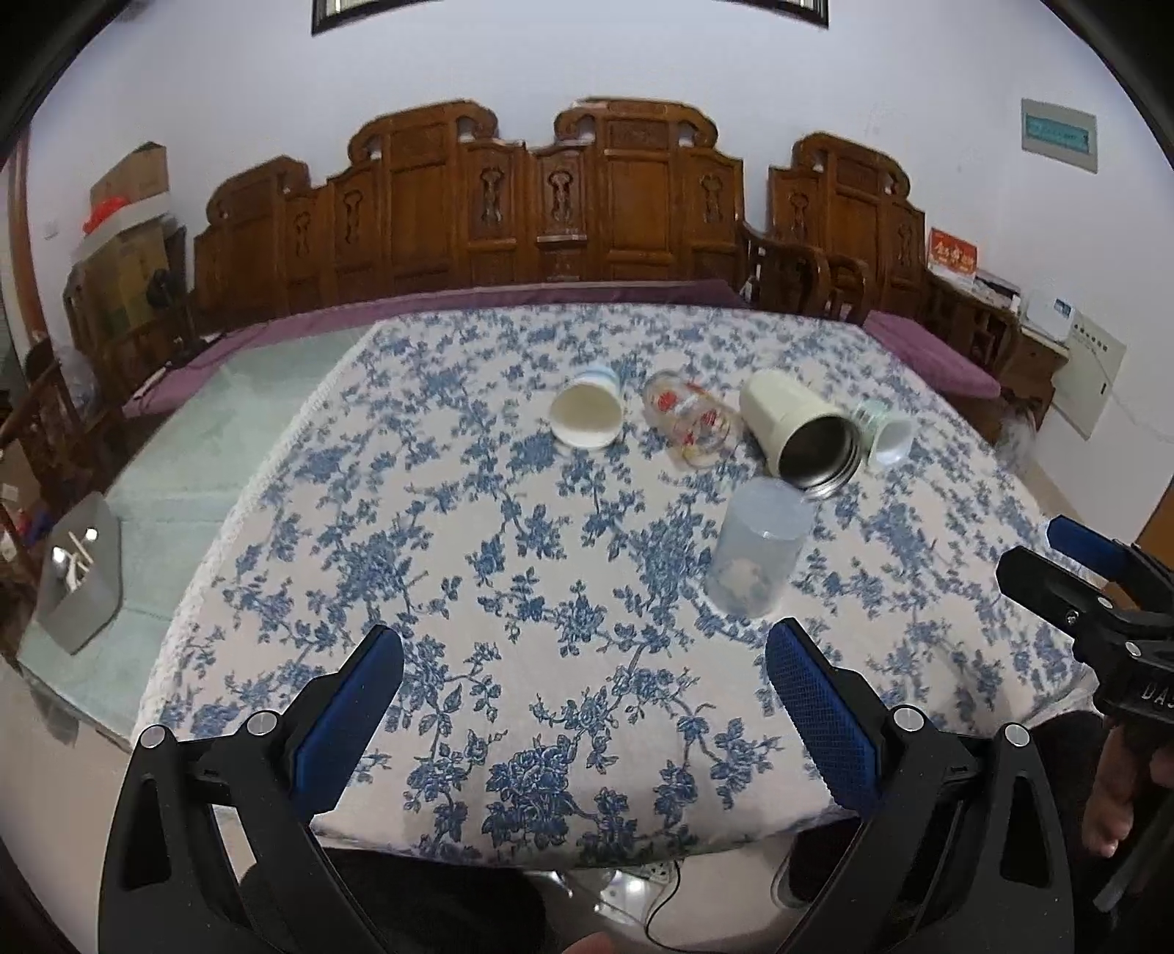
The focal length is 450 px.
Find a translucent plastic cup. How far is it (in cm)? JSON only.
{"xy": [760, 551], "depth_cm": 25.3}
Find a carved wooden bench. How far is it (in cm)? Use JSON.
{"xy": [558, 213], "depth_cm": 122.3}
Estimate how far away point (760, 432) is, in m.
0.401
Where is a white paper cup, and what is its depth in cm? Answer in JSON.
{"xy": [588, 417], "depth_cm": 42.9}
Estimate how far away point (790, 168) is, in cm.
112.7
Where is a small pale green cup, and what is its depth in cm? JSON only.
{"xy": [885, 434], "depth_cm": 40.9}
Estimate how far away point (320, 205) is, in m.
1.128
